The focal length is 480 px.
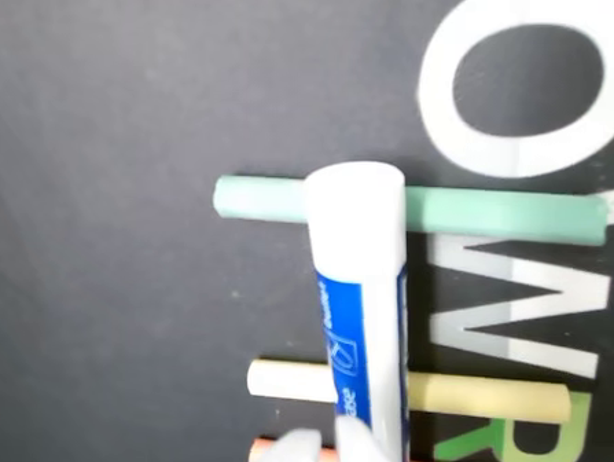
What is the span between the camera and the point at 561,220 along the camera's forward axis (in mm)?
93

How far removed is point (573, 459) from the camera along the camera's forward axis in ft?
0.43

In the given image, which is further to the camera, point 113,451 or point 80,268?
point 113,451

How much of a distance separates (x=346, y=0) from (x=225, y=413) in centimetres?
12.4

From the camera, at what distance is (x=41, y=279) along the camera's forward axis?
143 millimetres

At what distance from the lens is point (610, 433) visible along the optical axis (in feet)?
0.41

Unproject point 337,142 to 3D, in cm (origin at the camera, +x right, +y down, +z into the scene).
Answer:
(0.7, -2.0, 10.4)

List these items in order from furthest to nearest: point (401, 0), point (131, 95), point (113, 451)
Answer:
point (113, 451) → point (131, 95) → point (401, 0)

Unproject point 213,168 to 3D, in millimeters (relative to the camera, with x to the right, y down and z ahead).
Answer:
(-22, -15, 114)

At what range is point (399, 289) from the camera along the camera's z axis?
0.299 feet

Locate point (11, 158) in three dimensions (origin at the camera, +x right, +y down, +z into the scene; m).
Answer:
(-0.078, -0.019, 0.125)

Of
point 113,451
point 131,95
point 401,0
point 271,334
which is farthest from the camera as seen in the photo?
point 113,451

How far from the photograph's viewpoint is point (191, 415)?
158 millimetres

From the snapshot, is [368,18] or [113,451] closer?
[368,18]

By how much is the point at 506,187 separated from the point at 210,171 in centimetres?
6.7

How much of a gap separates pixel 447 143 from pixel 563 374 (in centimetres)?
6.7

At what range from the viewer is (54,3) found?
0.339 ft

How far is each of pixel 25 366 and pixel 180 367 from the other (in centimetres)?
5.9

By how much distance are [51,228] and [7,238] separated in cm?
1.7

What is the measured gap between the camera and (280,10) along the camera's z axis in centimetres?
9.4

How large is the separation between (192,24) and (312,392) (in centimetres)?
9.6

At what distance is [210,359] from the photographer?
0.472 ft

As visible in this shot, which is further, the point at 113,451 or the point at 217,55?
the point at 113,451
